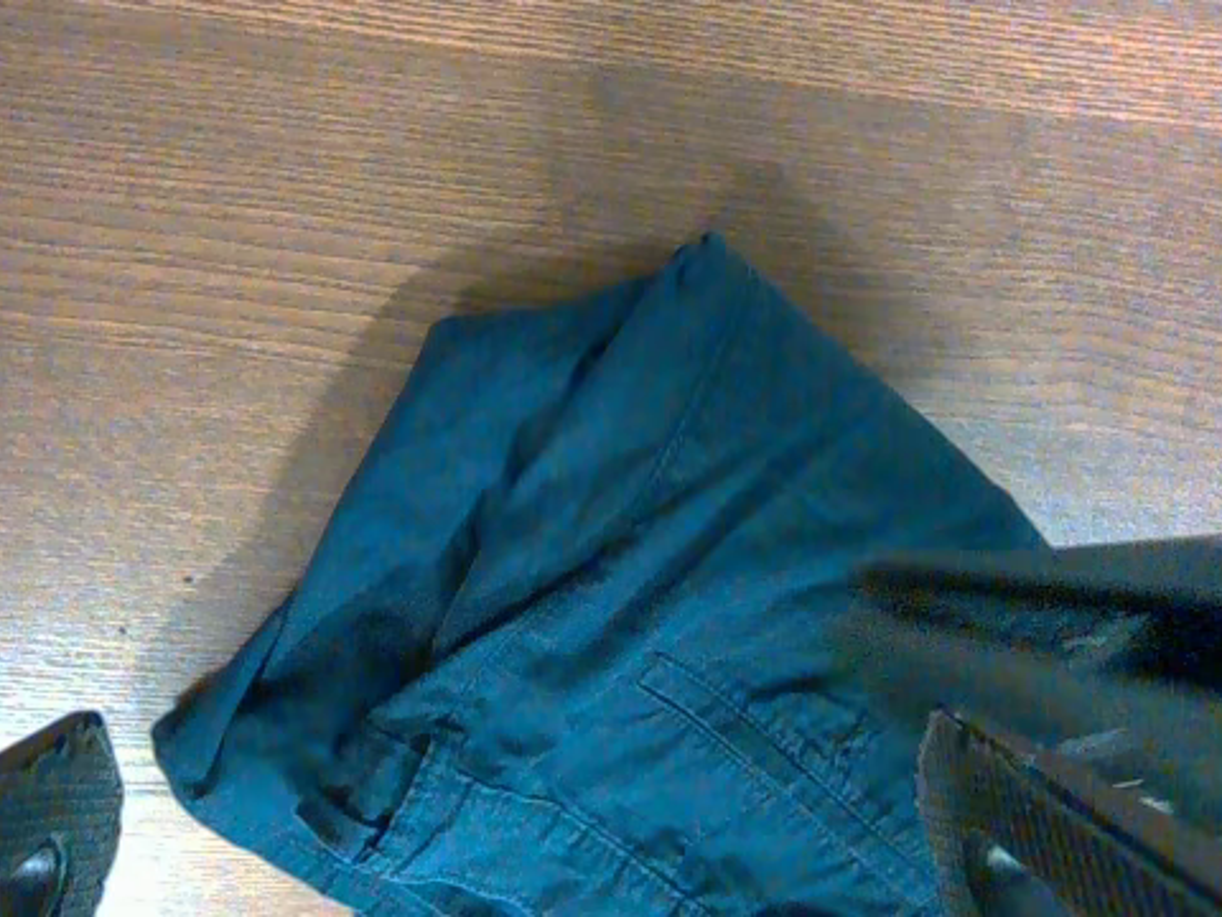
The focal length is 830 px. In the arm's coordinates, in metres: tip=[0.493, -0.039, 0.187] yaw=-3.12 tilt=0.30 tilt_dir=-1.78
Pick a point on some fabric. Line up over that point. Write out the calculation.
Fabric: at (530, 724)
Going straight down, the gripper lands at: (483, 475)
Offset right in the image: about 0.015 m
Offset up in the image: about -0.079 m
Image right, in the arm's axes = (cos(yaw), sin(yaw)) = (cos(-3.12), sin(-3.12)) = (-1.000, -0.022)
Image up, in the arm's axes = (-sin(yaw), cos(yaw)) = (0.022, -1.000)
Move = offset right * image right + offset up * image up = 0.015 * (-1.000, -0.022) + (-0.079) * (0.022, -1.000) = (-0.017, 0.079) m
Goal = tip + move = (0.493, -0.039) + (-0.017, 0.079) = (0.476, 0.040) m
Length of the move = sqrt((-0.017)^2 + 0.079^2) = 0.081 m
Lined up before the move (within 0.02 m)? 0.081 >= 0.02, so no
